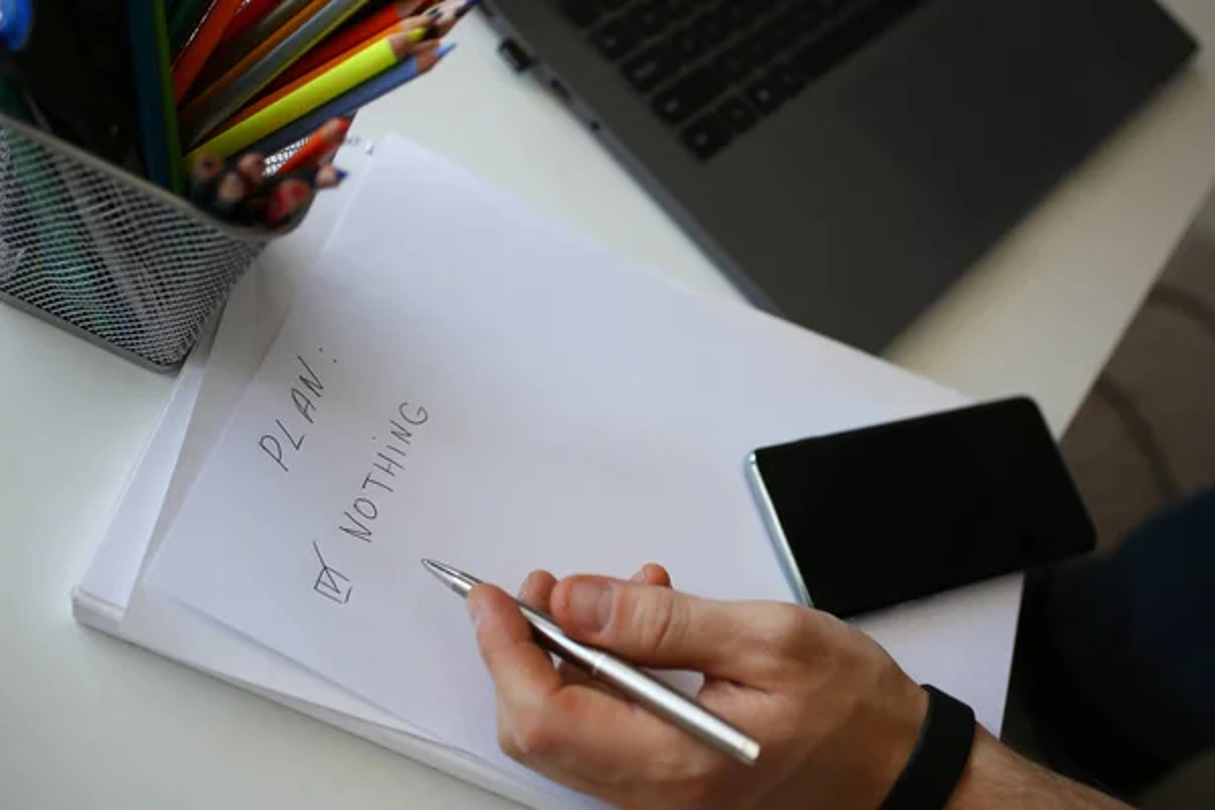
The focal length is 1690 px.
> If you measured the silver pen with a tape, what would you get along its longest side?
139 millimeters
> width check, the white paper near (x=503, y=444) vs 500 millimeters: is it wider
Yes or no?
no
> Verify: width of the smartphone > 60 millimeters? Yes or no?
yes
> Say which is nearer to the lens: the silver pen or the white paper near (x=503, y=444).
the silver pen
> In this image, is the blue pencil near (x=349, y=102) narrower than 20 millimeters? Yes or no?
yes
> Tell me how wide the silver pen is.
9 millimeters
